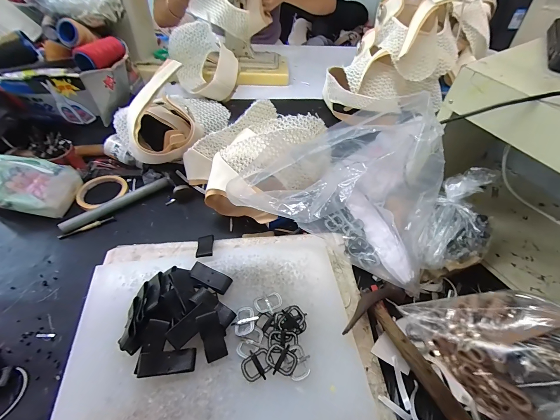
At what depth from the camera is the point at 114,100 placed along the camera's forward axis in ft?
1.978

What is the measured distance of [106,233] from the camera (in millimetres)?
522

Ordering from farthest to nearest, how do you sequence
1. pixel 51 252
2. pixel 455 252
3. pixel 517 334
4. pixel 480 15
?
pixel 480 15 → pixel 51 252 → pixel 455 252 → pixel 517 334

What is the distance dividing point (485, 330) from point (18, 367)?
22.38 inches

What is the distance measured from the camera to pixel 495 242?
50.2 cm

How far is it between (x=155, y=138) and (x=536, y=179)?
35.04 inches

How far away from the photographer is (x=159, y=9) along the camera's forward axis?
911 mm

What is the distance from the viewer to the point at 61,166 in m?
0.534

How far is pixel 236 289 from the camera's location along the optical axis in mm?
401

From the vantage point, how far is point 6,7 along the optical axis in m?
0.581

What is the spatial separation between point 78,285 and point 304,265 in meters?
0.369

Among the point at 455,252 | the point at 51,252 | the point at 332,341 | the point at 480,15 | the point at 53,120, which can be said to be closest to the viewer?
the point at 332,341

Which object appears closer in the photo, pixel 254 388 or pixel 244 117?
pixel 254 388

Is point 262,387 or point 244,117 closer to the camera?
point 262,387

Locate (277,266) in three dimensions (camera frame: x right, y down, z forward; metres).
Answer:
(-0.004, 0.089, 0.427)

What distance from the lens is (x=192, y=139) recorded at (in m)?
0.544

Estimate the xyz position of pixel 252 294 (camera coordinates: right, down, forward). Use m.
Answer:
(-0.040, 0.124, 0.394)

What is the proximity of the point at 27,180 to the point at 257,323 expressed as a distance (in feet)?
1.623

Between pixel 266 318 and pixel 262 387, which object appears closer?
pixel 262 387

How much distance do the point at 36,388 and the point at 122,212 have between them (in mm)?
297

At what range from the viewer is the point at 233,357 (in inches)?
13.36

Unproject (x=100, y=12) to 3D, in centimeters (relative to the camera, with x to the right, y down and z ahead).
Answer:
(-38.4, -42.3, 60.1)

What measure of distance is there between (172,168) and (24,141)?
30.2 cm
